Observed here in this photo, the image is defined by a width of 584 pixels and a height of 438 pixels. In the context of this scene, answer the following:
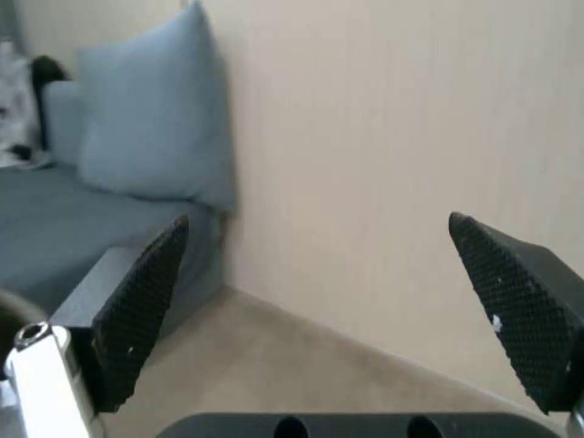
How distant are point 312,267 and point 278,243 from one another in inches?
5.06

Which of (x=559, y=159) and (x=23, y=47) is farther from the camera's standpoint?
(x=23, y=47)

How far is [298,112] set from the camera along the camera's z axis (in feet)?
2.667

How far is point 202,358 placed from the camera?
0.885m

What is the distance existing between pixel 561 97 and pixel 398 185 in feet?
1.011

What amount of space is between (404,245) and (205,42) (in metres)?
0.702

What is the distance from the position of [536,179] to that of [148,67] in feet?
3.332

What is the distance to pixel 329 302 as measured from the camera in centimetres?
92.5

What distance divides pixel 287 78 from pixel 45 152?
1299 mm

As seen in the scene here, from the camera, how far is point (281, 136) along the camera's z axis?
2.831 feet

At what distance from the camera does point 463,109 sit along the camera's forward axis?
1.966 ft

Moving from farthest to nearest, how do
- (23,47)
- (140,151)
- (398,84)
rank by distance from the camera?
(23,47) → (140,151) → (398,84)

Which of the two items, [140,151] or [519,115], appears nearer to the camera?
[519,115]

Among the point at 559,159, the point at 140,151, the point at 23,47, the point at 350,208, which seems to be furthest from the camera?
the point at 23,47

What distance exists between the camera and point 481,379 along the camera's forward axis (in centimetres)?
72.5

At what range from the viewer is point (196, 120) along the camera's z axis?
910 millimetres

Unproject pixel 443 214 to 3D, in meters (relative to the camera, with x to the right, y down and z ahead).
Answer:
(0.342, -0.013, 0.678)

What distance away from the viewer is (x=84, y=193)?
3.412 feet

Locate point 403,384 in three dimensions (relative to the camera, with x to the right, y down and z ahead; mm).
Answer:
(293, 322, 792)

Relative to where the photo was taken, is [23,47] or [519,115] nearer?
[519,115]

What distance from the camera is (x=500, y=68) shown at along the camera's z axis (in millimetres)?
550

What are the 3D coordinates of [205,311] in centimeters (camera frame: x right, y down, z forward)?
(-30.9, 23.6, 105.9)

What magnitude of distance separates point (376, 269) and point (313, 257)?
7.73 inches
